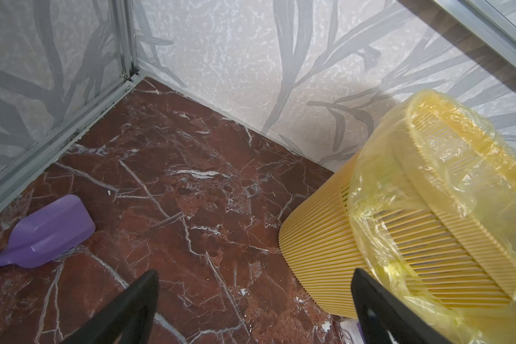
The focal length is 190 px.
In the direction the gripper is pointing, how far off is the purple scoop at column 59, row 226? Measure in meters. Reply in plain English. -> Along the tool axis, the purple scoop at column 59, row 226 sits beyond the tool tip by 0.149 meters.
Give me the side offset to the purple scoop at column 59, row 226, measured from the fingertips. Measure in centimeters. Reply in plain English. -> The lateral shift required before the jaws line up with the purple scoop at column 59, row 226 is 26.9 centimeters left.
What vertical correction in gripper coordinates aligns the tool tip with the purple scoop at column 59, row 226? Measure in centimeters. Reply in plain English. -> In the gripper's frame, the vertical correction needed to align with the purple scoop at column 59, row 226 is 9.6 centimeters down.
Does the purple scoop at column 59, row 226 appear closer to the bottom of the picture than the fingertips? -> No.
